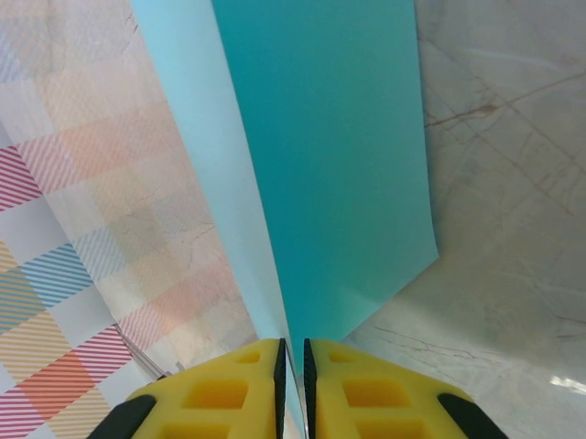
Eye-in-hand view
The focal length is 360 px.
Q: Along the viewing direction, how far away is pixel (401,27)? Measure in mm. Just the number.
A: 63
Q: Would you say pixel (309,313) or pixel (172,164) is farther from the camera?
A: pixel (172,164)
Q: I'd like to know the distance between pixel (309,313) and pixel (401,27). Measure in mm. Just the number.
A: 61
Q: What's the depth of pixel (569,274) in this frame? Measure in mm. Just the number.
A: 66
Q: I need to know if pixel (455,194) is closer than 100 millimetres to the camera. Write 1 for yes and 0 for no.
A: 1
Q: Tell me the distance from the camera to pixel (455,88). Measure in mm. Just the number.
A: 66
Q: Looking at this photo, what's the depth of pixel (351,187)? Measure in mm. Just the number.
A: 71
